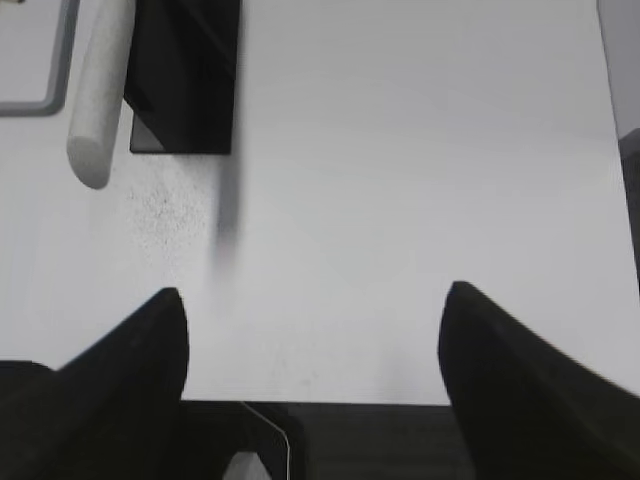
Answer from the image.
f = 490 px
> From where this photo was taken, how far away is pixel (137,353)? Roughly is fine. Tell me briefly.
Pixel (137,353) sits 9 cm from the camera.
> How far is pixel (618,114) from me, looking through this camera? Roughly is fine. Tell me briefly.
Along the camera's viewing axis, pixel (618,114) is 39 cm out.
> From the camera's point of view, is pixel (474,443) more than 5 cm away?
Yes.
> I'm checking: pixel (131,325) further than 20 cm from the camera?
No.
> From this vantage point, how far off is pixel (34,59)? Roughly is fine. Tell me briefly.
From the lens, pixel (34,59) is about 40 cm away.
